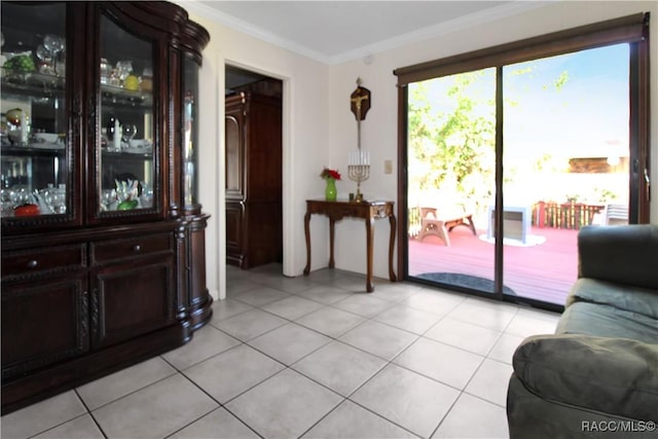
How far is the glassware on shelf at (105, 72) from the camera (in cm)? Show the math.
Endpoints: (105, 58), (105, 84)
Physical size ~ 15.3 cm
Apparent size = 84 - 58 = 26 px
Focal length ~ 360 px
Distance = focal length * physical size / apparent size = 360 * 15.3 / 26 = 211.8 cm
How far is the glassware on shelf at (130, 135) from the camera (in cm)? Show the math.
Endpoints: (129, 123), (129, 145)
Physical size ~ 13.7 cm
Apparent size = 145 - 123 = 22 px
Distance = focal length * physical size / apparent size = 360 * 13.7 / 22 = 224.2 cm
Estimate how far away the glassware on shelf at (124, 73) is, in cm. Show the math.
Endpoints: (122, 60), (131, 89)
Physical size ~ 18.7 cm
Apparent size = sqrt((131 - 122)**2 + (89 - 60)**2) = 30 px
Distance = focal length * physical size / apparent size = 360 * 18.7 / 30 = 224.4 cm
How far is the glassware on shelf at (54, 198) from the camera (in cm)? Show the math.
Endpoints: (58, 184), (58, 213)
Physical size ~ 15.7 cm
Apparent size = 213 - 184 = 29 px
Distance = focal length * physical size / apparent size = 360 * 15.7 / 29 = 194.9 cm
